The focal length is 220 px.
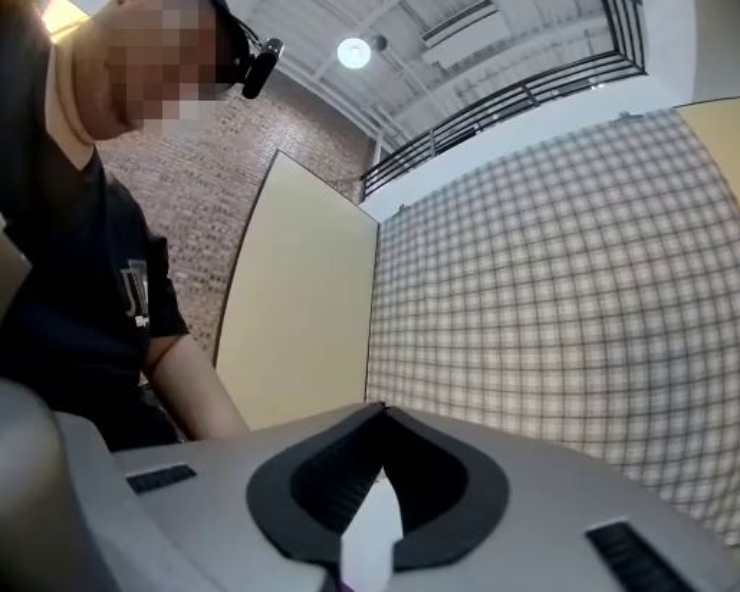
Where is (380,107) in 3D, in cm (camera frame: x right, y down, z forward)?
(11.7, -383.5, 359.5)

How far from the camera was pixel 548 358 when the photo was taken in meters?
0.600

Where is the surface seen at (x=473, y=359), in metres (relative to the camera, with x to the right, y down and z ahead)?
(0.428, 0.269, 0.821)

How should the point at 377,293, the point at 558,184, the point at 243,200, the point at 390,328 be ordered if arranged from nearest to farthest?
the point at 558,184 < the point at 390,328 < the point at 377,293 < the point at 243,200

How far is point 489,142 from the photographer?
5.718 feet

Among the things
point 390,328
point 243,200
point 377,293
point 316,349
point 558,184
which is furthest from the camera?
point 243,200

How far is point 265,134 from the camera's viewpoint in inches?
98.21

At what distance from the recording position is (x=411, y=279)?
1.225 meters

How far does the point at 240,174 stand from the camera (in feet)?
7.360

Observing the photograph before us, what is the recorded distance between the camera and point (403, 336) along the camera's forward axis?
117.2 centimetres

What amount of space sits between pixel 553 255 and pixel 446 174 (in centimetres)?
186.9

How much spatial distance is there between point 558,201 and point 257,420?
1.581m

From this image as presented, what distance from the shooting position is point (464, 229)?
3.294 feet

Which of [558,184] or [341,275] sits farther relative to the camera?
[341,275]

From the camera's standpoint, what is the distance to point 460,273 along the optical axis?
0.972 metres

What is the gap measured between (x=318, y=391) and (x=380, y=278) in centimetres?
80.6

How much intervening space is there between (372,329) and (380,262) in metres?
0.473

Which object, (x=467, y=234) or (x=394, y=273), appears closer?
(x=467, y=234)

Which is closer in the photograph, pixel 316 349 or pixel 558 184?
pixel 558 184

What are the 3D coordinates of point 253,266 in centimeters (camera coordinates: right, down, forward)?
(-51.4, -12.9, 90.6)

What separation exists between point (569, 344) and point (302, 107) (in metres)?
4.534

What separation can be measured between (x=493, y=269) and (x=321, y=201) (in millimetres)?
1015

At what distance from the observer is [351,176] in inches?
137.36
